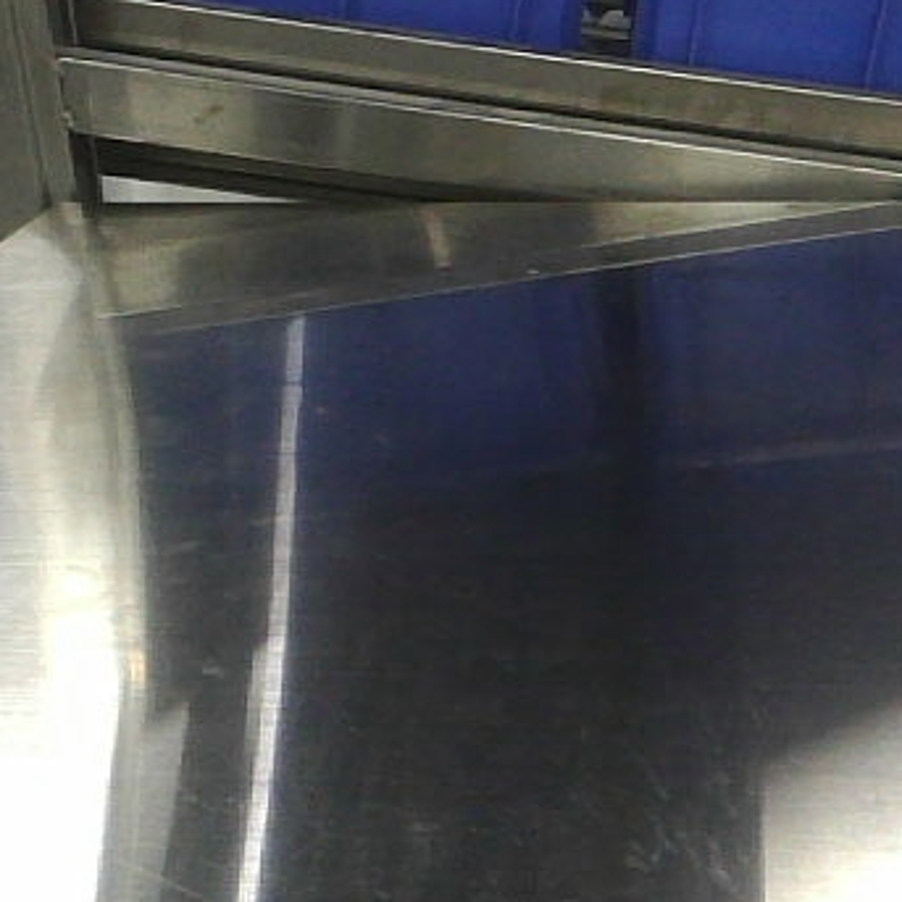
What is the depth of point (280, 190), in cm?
76.5
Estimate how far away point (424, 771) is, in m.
0.28
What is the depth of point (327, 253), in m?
0.71
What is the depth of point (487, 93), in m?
0.72
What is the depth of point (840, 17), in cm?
72.6
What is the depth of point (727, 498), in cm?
38.8
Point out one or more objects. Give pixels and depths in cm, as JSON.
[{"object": "steel workstation shelf frame", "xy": [3, 67], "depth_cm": 67.4}]
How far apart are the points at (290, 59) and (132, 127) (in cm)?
9.3
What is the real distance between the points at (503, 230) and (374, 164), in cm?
7.7
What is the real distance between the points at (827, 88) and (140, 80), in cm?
37.6
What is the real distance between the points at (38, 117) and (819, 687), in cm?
54.8
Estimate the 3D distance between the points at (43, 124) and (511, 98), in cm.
25.0
